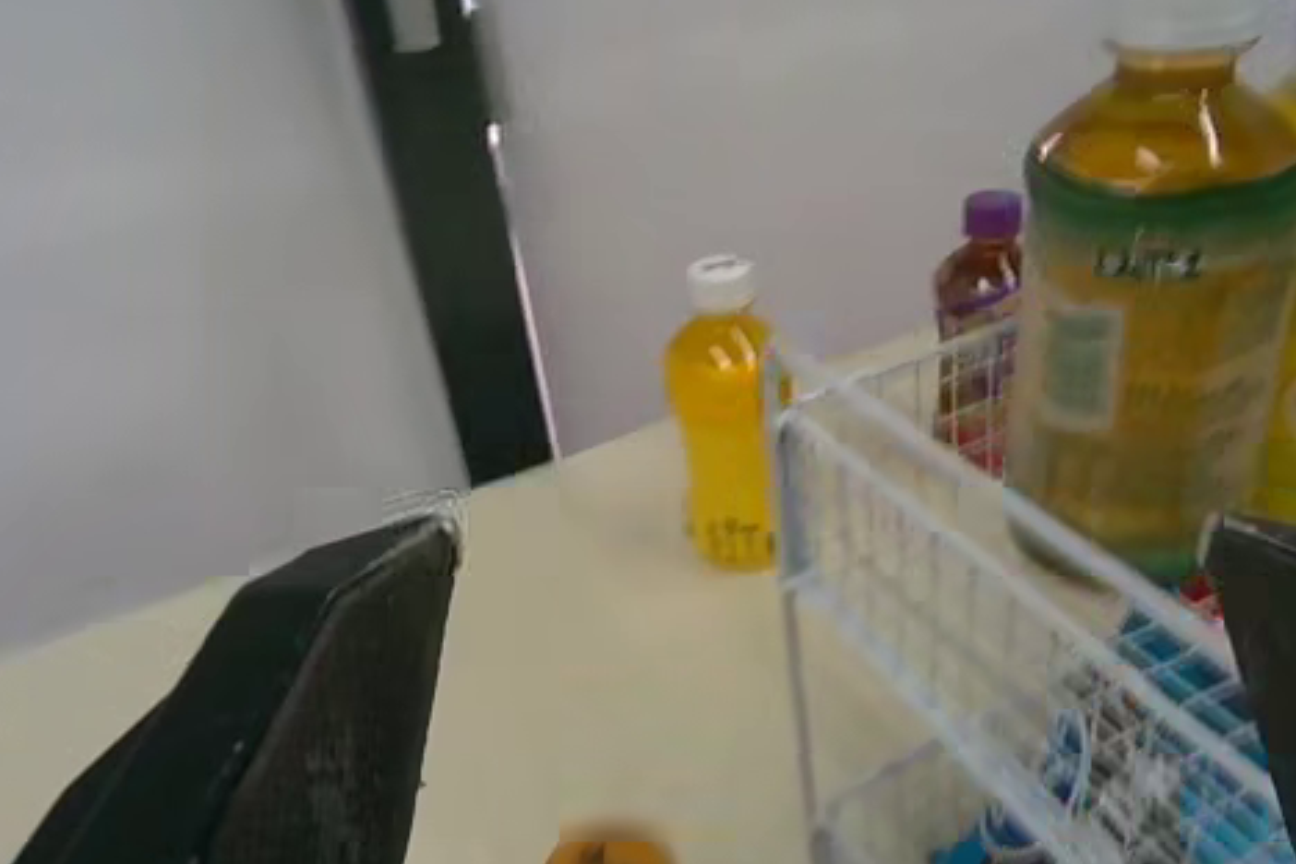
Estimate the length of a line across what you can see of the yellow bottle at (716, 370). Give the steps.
Real size ≈ 15.8 cm
Edges: (714, 256), (722, 566)
Size in pixels = √((722 − 714)² + (566 − 256)²) = 310 px
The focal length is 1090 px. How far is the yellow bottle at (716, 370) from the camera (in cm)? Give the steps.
Depth = focal length × real size / size in pixels = 1090 × 15.8 / 310 = 55.6 cm
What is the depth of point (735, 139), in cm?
76.5
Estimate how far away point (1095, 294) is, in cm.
23.3
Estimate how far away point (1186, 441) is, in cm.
24.7
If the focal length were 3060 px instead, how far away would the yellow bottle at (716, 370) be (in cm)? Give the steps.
Depth = focal length × real size / size in pixels = 3060 × 15.8 / 310 = 156.0 cm
